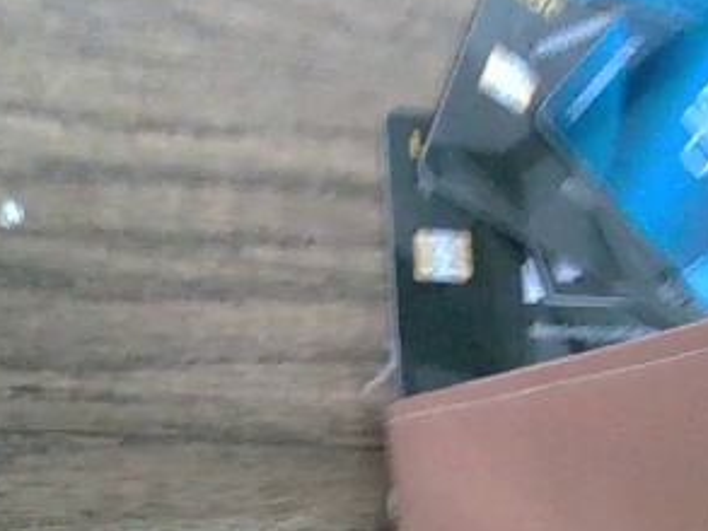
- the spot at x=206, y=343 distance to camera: 15.0 centimeters
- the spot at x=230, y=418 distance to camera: 14.9 centimeters
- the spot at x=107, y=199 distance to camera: 14.9 centimeters
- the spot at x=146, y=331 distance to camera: 14.6 centimeters
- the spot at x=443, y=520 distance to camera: 13.9 centimeters
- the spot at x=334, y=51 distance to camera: 17.3 centimeters
